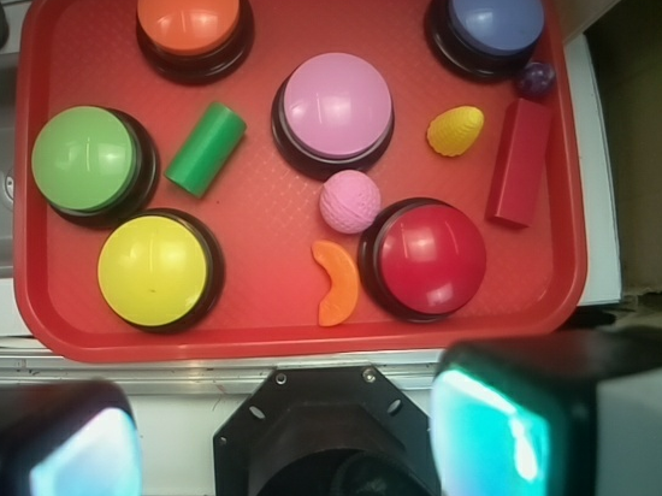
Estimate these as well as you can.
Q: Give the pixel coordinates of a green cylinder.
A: (204, 147)
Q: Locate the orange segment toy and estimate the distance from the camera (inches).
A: (338, 284), 11.0 inches
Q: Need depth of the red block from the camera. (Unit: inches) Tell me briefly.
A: The depth of the red block is 11.7 inches.
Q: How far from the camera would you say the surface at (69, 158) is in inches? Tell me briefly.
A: The distance from the camera to the surface at (69, 158) is 9.7 inches.
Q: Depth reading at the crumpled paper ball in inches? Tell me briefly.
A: I can't see the crumpled paper ball here.
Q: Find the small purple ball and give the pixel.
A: (535, 80)
